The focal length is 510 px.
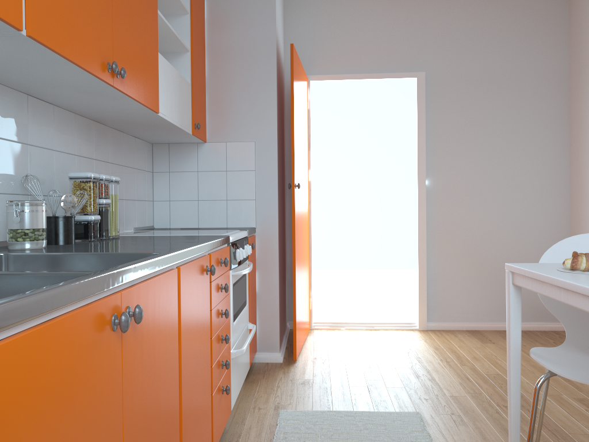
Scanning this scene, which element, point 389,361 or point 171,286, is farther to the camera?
point 389,361

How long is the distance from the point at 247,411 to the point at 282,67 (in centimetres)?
251

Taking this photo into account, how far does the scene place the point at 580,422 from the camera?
2.30 metres

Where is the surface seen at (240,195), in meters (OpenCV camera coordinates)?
(-0.25, -0.12, 3.27)

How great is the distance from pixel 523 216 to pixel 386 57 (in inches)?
65.8

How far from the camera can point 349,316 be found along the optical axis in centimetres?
980

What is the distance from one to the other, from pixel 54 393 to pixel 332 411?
190 centimetres

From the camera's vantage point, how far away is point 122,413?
102 cm

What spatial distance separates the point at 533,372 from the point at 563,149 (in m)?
1.91

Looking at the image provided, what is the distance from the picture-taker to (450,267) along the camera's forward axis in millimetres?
4083

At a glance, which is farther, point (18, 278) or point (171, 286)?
point (171, 286)

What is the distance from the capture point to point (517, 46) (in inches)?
158

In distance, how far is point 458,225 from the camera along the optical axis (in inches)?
160

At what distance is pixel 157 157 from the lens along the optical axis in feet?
10.9

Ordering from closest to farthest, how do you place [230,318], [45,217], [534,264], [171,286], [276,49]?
[171,286]
[45,217]
[534,264]
[230,318]
[276,49]

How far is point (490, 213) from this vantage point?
13.3 ft

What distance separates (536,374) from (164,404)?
8.16ft

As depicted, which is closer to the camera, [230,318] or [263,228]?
[230,318]

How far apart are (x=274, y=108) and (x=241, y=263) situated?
1.19 meters

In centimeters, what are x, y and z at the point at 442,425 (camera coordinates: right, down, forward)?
(73, 94, 229)

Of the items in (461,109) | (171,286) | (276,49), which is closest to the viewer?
(171,286)

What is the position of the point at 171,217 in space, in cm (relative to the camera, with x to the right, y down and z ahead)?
(-70, 2, 331)

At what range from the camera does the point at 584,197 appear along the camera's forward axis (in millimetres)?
3791
